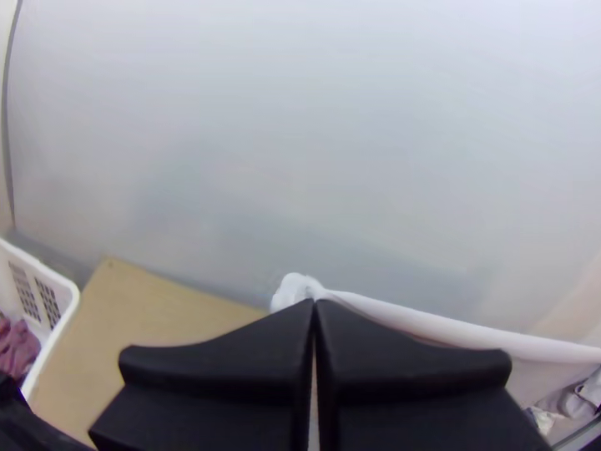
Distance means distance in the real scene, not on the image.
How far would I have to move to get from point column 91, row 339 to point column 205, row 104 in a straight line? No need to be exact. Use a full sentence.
The real-world distance between point column 91, row 339 and point column 205, row 104 is approximately 470 millimetres.
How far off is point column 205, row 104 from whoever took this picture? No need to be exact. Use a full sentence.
The camera is separated from point column 205, row 104 by 412 millimetres.
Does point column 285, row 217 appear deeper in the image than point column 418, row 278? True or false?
False.
